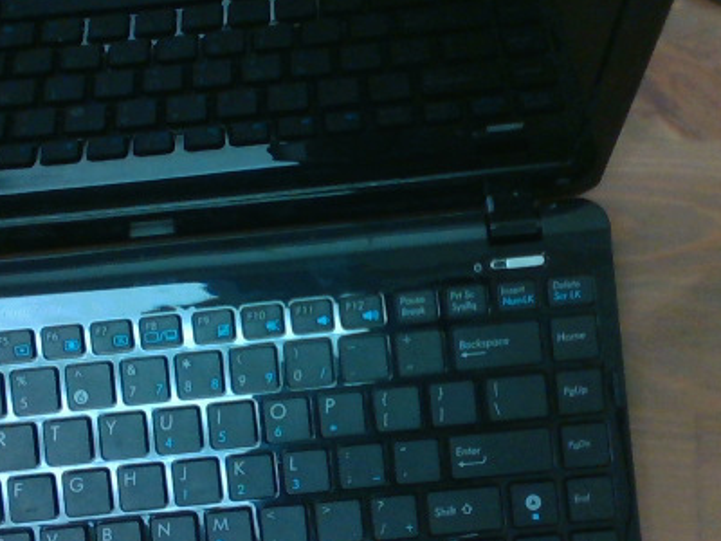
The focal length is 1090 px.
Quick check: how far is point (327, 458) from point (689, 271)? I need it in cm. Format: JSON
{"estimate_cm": 12.2}
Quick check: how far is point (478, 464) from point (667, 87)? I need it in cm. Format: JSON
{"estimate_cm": 13.1}
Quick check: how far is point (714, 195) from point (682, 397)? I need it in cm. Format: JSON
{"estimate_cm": 6.1}
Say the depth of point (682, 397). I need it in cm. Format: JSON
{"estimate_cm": 32.5}
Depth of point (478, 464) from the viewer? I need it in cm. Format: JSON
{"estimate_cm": 29.9}
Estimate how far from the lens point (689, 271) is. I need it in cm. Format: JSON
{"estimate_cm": 33.1}
